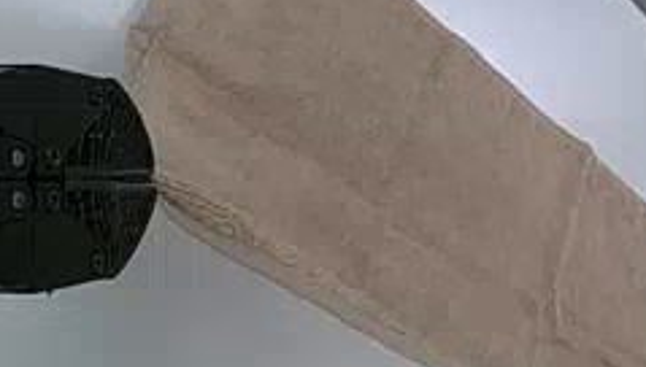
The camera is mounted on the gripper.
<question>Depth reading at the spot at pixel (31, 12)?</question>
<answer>Roughly 0.309 m.</answer>
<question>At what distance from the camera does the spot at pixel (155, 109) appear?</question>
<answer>Roughly 0.336 m.</answer>
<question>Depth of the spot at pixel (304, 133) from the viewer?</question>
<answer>Roughly 0.385 m.</answer>
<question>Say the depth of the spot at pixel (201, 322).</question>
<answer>Roughly 0.335 m.</answer>
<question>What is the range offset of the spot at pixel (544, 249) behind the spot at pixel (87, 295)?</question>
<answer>Roughly 0.186 m.</answer>
